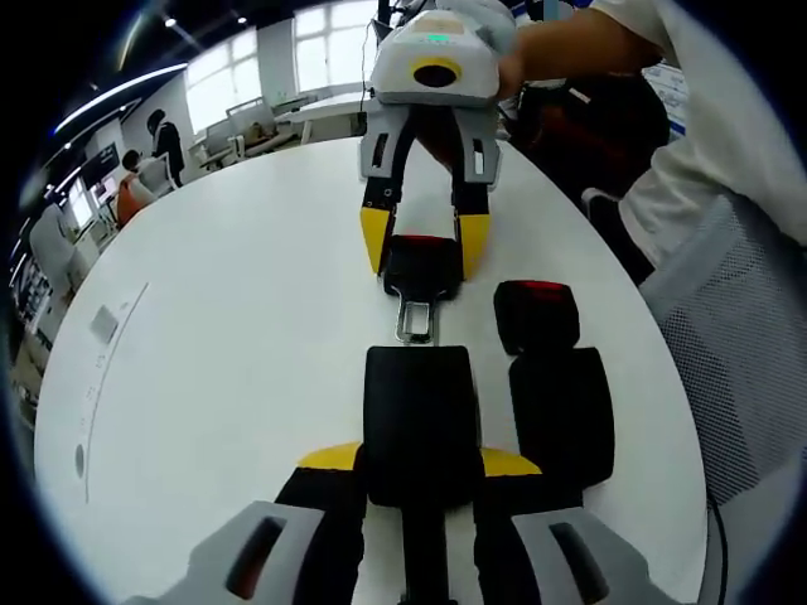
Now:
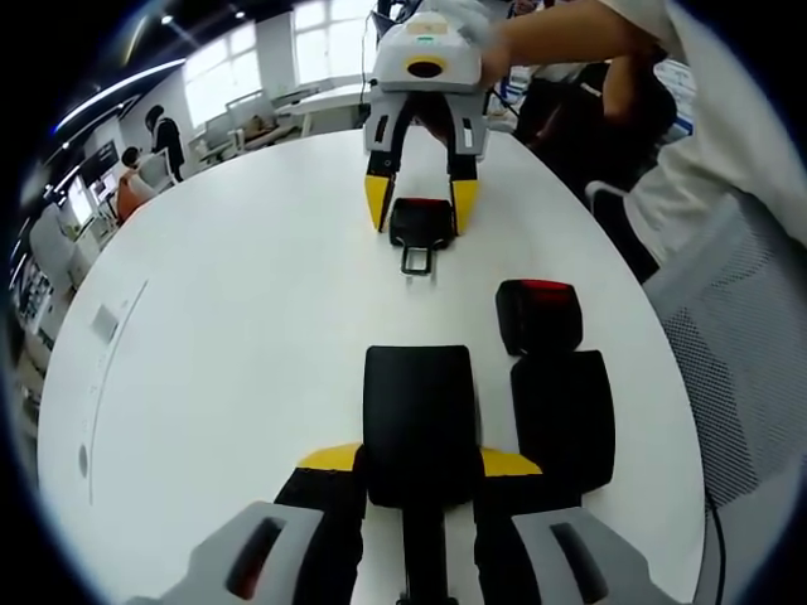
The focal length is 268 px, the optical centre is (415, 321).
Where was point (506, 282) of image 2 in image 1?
[503, 283]
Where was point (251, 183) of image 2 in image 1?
[251, 190]
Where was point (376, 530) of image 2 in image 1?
[377, 530]
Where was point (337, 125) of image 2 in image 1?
[336, 133]
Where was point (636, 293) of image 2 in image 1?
[632, 293]
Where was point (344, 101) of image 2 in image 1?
[344, 109]
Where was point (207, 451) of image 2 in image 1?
[206, 452]
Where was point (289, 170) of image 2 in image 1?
[288, 177]
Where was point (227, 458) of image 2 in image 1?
[226, 458]
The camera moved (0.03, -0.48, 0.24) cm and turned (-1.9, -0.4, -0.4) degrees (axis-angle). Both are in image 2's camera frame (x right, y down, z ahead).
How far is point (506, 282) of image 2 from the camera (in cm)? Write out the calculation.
Same point in image 1: (503, 283)
Lens distortion: small
With the camera's turn undone = (503, 283) rotated by (1.9, 0.4, 0.4) degrees = (506, 274)
Disparity in y = 274 - 282 = -8 px, too small to triangulate
Depth by eye ≈ 15.7 cm
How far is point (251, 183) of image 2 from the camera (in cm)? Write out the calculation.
Same point in image 1: (251, 190)
Lens distortion: too large to triangulate
Depth by eye ≈ 33.3 cm
